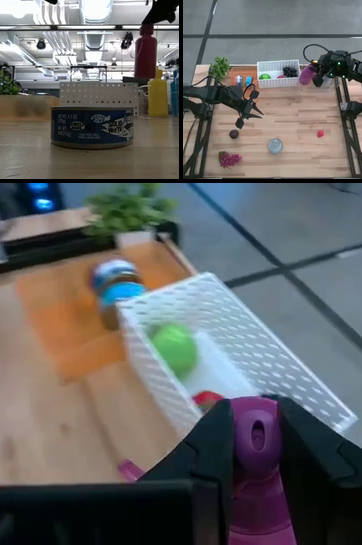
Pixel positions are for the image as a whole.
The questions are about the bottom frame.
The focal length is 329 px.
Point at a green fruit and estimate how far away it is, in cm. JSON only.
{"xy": [173, 343], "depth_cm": 43.9}
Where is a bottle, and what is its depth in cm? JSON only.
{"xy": [255, 470], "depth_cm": 9.1}
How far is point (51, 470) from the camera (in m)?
0.40
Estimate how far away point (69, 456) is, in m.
0.41
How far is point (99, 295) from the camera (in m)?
0.51
